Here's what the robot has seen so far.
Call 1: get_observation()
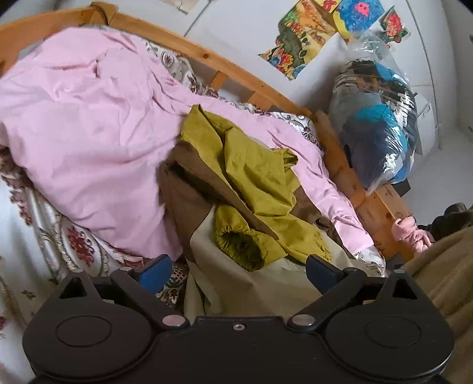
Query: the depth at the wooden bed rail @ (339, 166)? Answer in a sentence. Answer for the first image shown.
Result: As far as I can tell, the wooden bed rail @ (339, 166) is 87.7 centimetres from the camera.
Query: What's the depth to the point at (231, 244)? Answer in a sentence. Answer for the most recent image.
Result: Measured from the camera, the point at (231, 244) is 33.0 centimetres away.
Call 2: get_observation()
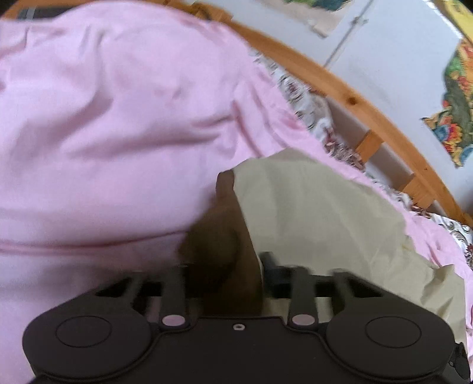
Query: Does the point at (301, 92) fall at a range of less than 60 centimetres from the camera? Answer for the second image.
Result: yep
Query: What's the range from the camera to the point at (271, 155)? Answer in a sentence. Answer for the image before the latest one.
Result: The photo places the point at (271, 155) at a depth of 63.7 centimetres.
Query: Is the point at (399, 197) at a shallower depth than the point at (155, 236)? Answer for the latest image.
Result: nope
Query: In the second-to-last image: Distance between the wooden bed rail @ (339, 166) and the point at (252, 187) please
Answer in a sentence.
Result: The estimated distance from the point at (252, 187) to the wooden bed rail @ (339, 166) is 56.2 centimetres.
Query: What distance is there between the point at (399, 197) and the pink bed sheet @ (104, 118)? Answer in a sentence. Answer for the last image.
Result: The point at (399, 197) and the pink bed sheet @ (104, 118) sit about 59.7 centimetres from each other.
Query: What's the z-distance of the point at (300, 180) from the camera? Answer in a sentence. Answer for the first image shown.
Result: In camera coordinates, the point at (300, 180) has a depth of 74.3 centimetres.
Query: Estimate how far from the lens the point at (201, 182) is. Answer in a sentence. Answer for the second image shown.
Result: The camera is separated from the point at (201, 182) by 20.6 centimetres.
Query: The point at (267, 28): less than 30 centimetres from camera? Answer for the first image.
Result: nope
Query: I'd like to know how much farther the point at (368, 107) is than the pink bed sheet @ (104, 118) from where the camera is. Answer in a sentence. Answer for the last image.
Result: The distance from the camera to the point at (368, 107) exceeds that to the pink bed sheet @ (104, 118) by 29.6 centimetres.
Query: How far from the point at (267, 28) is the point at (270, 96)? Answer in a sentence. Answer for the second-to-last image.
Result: A string stretched from the point at (270, 96) to the point at (267, 28) would measure 30.3 centimetres.
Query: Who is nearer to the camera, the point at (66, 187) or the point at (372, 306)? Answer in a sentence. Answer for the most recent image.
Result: Between the point at (372, 306) and the point at (66, 187), the nearer to the camera turns out to be the point at (372, 306).
